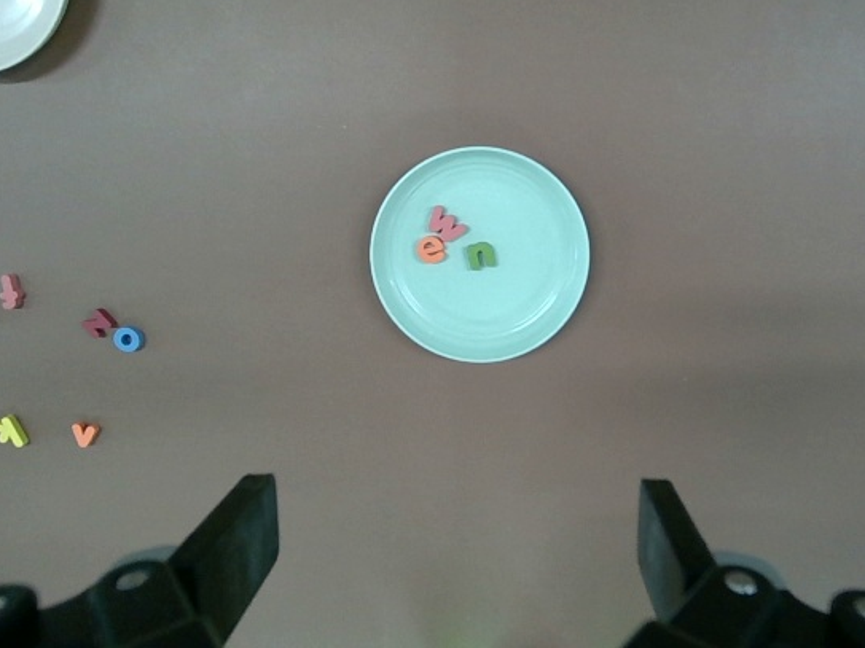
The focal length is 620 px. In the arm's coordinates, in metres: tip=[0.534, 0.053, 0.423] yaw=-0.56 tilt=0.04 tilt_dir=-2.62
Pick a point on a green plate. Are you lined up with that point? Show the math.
Green plate: pixel (532, 314)
Spot straight below the gripper: (497, 263)
Gap right in the picture ≈ 0.033 m
Gap up in the picture ≈ -0.049 m
Picture right, in the arm's axes = (cos(yaw), sin(yaw)) = (cos(-0.56), sin(-0.56)) = (0.847, -0.531)
Picture up, in the arm's axes = (-sin(yaw), cos(yaw)) = (0.531, 0.847)
Move = gap right × picture right + gap up × picture up = 0.033 × (0.847, -0.531) + (-0.049) × (0.531, 0.847) = (0.002, -0.059) m
New position = tip + move = (0.534, 0.053) + (0.002, -0.059) = (0.536, -0.006) m
Length of the move = √(0.002² + (-0.059)²) = 0.059 m
Lined up (within 0.02 m)? 0.059 ≥ 0.02, so no
